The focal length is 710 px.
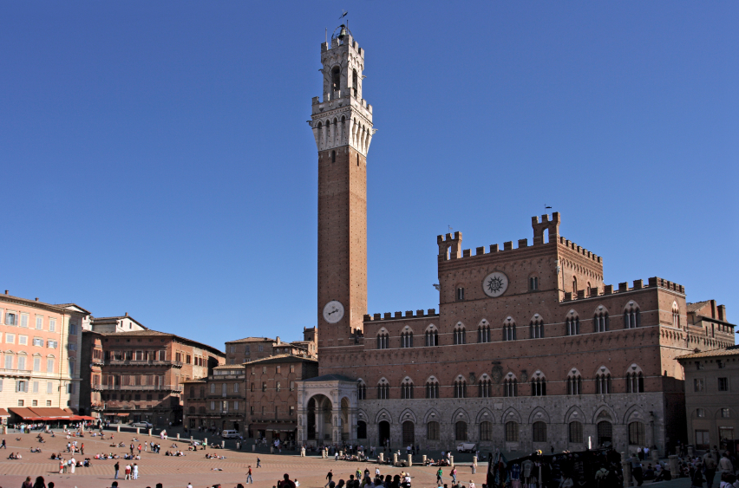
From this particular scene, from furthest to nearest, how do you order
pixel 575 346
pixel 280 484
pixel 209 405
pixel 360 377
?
pixel 209 405 > pixel 360 377 > pixel 575 346 > pixel 280 484

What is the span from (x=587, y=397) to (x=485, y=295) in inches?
463

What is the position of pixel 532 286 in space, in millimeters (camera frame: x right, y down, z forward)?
(12906, 3355, 55812)

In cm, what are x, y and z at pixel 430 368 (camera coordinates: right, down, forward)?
(523, 1068, 6047)

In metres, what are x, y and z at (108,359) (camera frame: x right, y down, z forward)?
(-29.44, 13.03, 79.88)

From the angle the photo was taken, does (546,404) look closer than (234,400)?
Yes

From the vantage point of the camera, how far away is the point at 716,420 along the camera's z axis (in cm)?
4462

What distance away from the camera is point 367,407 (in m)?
63.2

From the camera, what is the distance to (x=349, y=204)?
2694 inches

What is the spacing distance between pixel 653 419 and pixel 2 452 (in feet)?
147

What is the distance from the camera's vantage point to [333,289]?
2653 inches

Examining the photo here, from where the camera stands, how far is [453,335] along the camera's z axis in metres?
59.7

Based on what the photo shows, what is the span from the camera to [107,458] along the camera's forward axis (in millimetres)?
50375

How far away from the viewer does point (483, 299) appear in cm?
5834

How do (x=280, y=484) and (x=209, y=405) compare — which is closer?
(x=280, y=484)

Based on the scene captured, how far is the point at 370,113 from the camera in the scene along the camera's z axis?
245 ft

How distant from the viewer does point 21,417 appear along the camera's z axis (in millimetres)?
64812

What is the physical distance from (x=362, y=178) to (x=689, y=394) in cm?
3722

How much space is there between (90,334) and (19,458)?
3244 centimetres

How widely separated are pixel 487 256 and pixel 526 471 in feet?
116

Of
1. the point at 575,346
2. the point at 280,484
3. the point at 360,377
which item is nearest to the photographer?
the point at 280,484

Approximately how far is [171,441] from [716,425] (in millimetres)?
44363

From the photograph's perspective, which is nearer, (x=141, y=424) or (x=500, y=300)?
(x=500, y=300)
